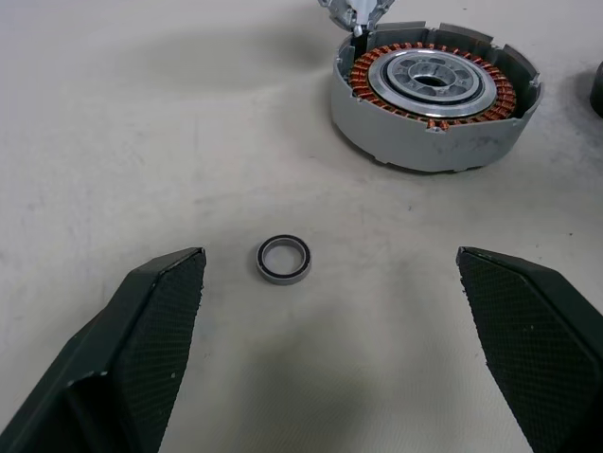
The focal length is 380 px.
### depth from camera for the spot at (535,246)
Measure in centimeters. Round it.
Somewhere near 14cm.

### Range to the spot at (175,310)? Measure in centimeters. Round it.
Maybe 8cm.

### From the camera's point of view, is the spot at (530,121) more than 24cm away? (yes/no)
no

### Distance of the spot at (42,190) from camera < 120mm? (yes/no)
no

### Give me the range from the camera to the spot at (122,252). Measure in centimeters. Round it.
Roughly 14cm from the viewpoint.

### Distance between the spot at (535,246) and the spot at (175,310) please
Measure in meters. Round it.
About 0.13m, straight-line.

